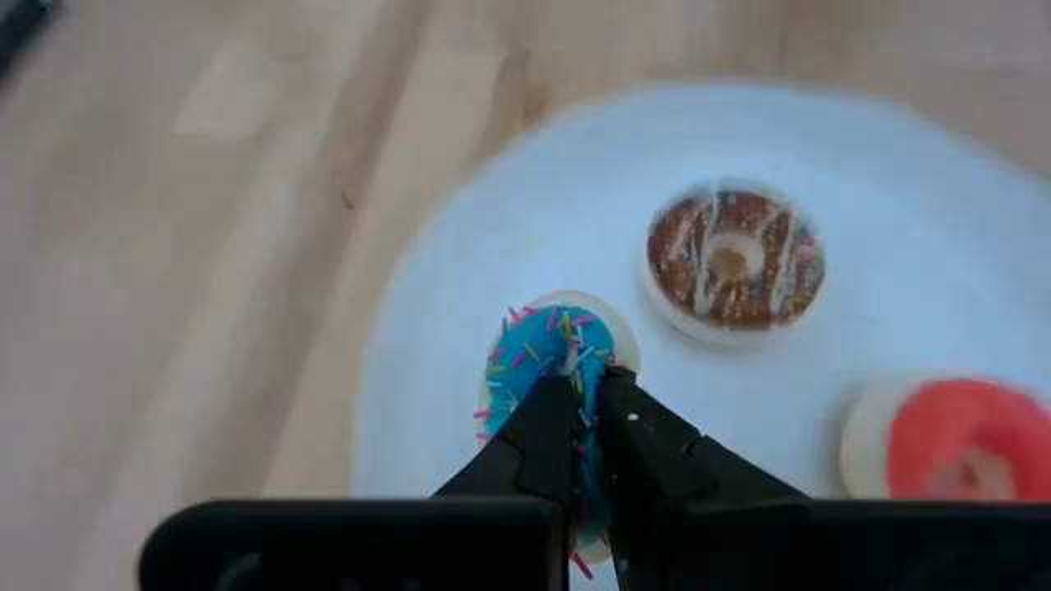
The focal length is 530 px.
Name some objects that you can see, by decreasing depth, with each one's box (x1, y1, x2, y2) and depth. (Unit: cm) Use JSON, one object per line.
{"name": "white plate", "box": [351, 84, 1051, 496], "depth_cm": 12.9}
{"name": "chocolate frosted donut", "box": [644, 187, 824, 341], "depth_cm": 12.7}
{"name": "red frosted donut", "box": [885, 379, 1051, 501], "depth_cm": 10.7}

